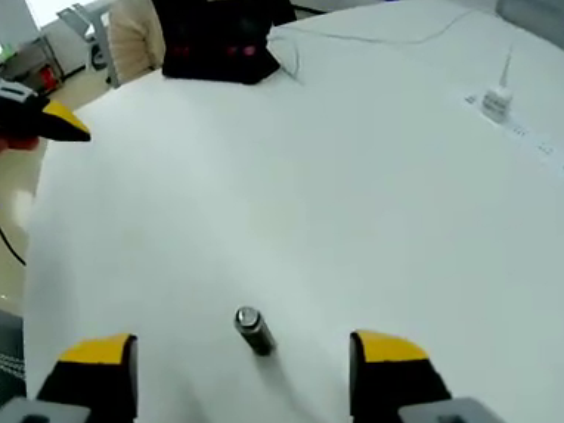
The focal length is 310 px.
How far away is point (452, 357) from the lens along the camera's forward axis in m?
0.169

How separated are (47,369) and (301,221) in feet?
0.851

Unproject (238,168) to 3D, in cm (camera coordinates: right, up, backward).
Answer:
(-4.5, 4.4, -31.7)

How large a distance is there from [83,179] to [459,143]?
464 mm

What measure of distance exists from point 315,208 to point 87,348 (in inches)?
8.39

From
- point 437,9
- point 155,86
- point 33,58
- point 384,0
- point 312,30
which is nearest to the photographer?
point 155,86

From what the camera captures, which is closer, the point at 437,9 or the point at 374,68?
the point at 374,68

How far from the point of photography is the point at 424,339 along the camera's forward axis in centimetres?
18.2

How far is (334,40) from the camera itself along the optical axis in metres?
0.533

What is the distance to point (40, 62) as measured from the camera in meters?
2.809

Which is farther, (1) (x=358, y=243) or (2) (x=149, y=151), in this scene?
(2) (x=149, y=151)

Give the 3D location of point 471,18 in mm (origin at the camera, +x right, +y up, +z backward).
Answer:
(545, 510, -614)

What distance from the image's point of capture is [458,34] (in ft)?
1.716

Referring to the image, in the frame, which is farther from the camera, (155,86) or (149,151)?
(155,86)

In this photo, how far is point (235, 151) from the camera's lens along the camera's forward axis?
33.6 centimetres

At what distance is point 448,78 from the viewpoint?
392 millimetres

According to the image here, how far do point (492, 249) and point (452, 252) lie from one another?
40 mm

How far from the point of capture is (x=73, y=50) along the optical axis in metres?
3.060

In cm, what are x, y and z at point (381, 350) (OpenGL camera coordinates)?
(3.4, -4.6, -9.3)

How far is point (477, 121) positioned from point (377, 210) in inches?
8.06

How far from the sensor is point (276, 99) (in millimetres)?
401

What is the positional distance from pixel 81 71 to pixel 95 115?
4110 mm

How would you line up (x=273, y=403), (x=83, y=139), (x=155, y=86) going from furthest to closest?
1. (x=155, y=86)
2. (x=83, y=139)
3. (x=273, y=403)
